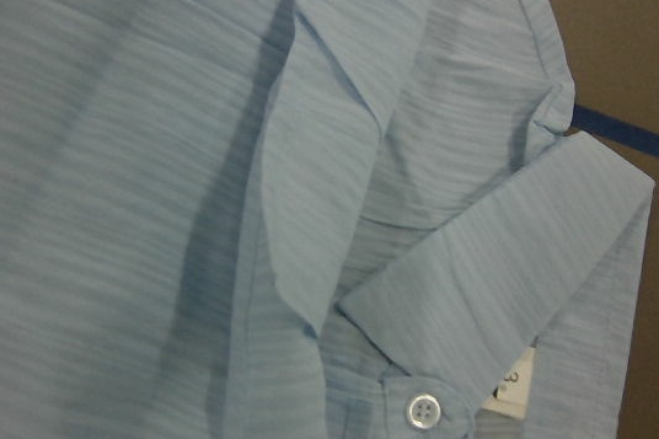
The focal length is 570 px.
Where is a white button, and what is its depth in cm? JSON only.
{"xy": [423, 411], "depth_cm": 19.5}
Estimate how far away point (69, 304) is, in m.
0.173
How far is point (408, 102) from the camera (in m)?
0.208
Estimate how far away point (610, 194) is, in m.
0.220
